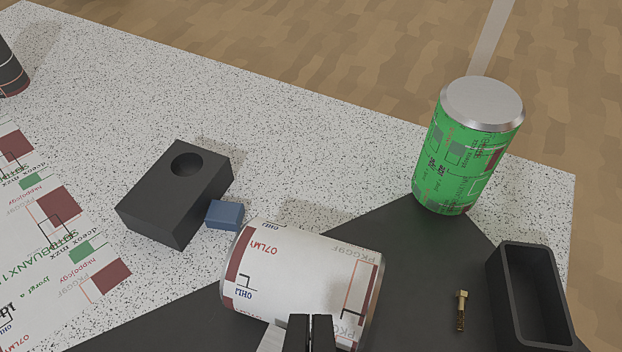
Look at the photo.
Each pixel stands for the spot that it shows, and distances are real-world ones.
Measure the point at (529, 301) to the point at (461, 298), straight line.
approx. 58 millimeters
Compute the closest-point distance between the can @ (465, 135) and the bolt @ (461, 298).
approx. 76 millimeters
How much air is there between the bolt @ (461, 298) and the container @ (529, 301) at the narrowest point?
approx. 18 millimeters
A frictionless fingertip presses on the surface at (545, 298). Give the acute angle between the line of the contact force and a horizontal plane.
approx. 0 degrees
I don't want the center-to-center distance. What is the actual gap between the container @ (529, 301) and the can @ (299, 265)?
approx. 95 millimeters
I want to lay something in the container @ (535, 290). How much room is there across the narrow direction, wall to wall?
approx. 35 millimeters
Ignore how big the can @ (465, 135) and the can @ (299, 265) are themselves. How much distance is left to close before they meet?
approx. 92 millimeters
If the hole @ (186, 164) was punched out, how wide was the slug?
approx. 31 millimeters
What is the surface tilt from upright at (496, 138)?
approx. 0 degrees
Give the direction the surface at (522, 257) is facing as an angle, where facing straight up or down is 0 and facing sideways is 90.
approx. 90 degrees
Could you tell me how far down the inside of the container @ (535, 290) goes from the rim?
approx. 32 millimeters
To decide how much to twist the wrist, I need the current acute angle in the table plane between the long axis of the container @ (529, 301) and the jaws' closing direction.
approx. 84 degrees
